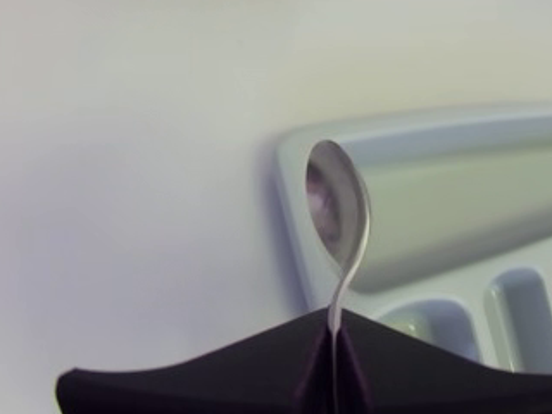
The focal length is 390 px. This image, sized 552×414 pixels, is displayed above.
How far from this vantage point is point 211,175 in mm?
205

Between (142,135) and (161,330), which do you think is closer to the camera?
(161,330)

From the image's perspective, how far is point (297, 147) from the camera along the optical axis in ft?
0.590

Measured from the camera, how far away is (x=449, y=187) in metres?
0.224

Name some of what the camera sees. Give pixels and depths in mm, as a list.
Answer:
- drawer tray [494,206]: 226 mm

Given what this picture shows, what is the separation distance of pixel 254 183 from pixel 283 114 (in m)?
0.047

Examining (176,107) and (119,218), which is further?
(176,107)

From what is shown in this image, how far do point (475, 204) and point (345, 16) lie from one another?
16.3 cm

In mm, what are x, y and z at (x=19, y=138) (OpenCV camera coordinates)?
(-153, -40, 193)

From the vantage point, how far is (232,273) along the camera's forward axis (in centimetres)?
19.0

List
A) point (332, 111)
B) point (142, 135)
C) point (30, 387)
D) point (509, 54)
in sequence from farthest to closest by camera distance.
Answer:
point (509, 54) → point (332, 111) → point (142, 135) → point (30, 387)

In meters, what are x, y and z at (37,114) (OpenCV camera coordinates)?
(-0.145, -0.054, 0.200)

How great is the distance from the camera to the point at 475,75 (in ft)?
0.874

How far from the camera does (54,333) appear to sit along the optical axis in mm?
165

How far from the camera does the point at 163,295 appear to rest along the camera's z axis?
0.593 ft

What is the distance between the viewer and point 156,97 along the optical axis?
21.5 cm

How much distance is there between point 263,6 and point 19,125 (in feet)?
0.587

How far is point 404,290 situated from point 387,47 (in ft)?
0.595
